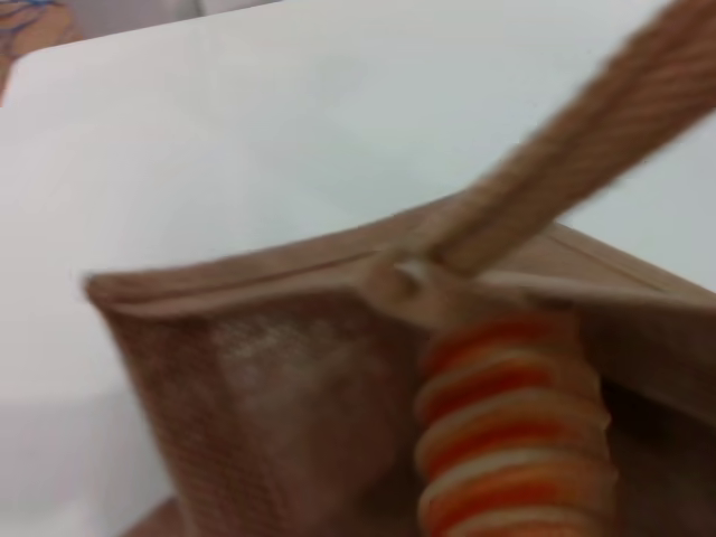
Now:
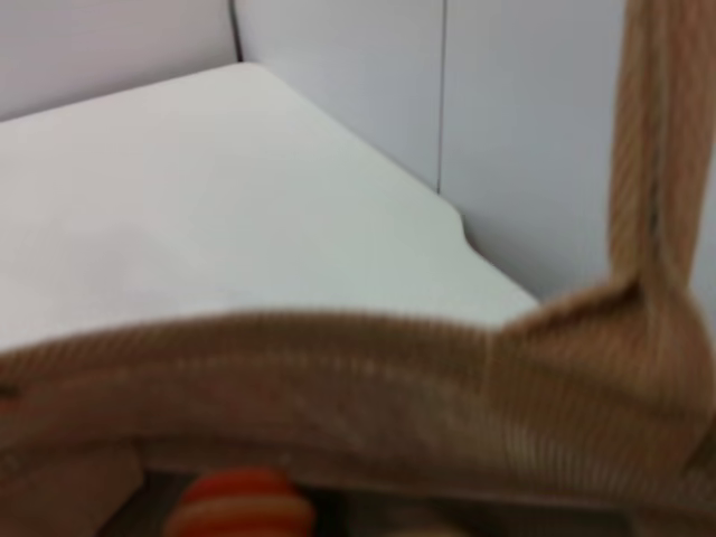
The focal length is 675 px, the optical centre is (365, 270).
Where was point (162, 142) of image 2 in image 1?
[508, 25]
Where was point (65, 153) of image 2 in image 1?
[407, 29]
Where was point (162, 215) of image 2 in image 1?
[513, 104]
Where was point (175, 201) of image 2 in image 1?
[526, 91]
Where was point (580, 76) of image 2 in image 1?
out of view
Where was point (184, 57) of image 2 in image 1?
out of view
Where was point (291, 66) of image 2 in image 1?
out of view
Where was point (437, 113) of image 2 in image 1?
out of view
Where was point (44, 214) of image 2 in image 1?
[391, 90]
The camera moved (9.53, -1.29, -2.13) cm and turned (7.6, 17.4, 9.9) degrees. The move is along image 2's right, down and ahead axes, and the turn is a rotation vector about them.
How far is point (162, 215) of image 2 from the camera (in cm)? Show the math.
Same point in image 1: (513, 104)
Lens distortion: small
Corrected for the turn = (513, 104) rotated by (-7.6, -17.4, -9.9) degrees = (283, 194)
Shift in x = 283 - 162 = 121 px
Pixels from centre = 283 - 365 = -82 px
Depth = (focal length · move right - pixels from centre · move ahead) / shift = (675 · 9.53 - (-82) · (-2.13)) / 121 = (6432.75 - 174.66) / 121 = 6258.09 / 121 = 51.7 cm
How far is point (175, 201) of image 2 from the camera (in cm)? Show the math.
Same point in image 1: (526, 91)
Lens distortion: small
Corrected for the turn = (526, 91) rotated by (-7.6, -17.4, -9.9) degrees = (293, 180)
Shift in x = 293 - 175 = 118 px
Pixels from centre = 293 - 365 = -72 px
Depth = (focal length · move right - pixels from centre · move ahead) / shift = (675 · 9.53 - (-72) · (-2.13)) / 118 = (6432.75 - 153.36) / 118 = 6279.39 / 118 = 53.2 cm
